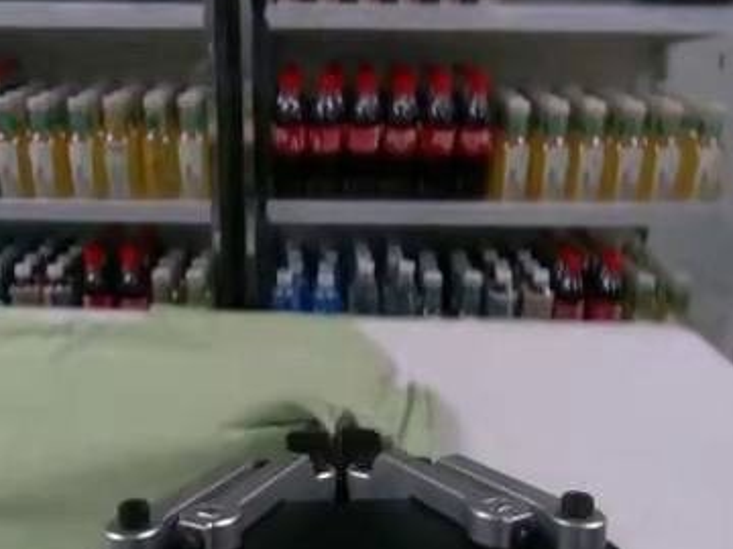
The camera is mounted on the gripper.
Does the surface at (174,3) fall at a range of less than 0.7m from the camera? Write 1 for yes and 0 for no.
0

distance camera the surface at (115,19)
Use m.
1.20m

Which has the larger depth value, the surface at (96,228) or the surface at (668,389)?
The surface at (96,228)

